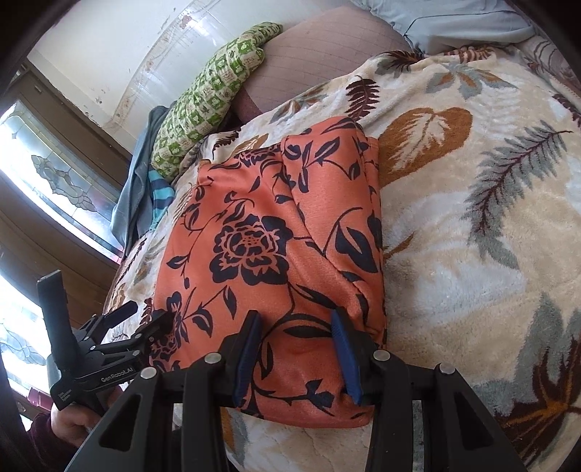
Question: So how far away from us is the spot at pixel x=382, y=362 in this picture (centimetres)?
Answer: 7.2 centimetres.

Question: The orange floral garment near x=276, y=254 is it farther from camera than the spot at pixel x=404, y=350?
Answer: Yes.

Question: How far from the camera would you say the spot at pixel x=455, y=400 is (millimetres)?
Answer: 51 millimetres.

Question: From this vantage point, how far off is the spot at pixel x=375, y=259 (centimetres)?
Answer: 12.0 centimetres.

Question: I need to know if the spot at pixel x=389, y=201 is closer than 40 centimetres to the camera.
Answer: Yes.

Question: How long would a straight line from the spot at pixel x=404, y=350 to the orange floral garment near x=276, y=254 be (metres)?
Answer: 0.098 metres.

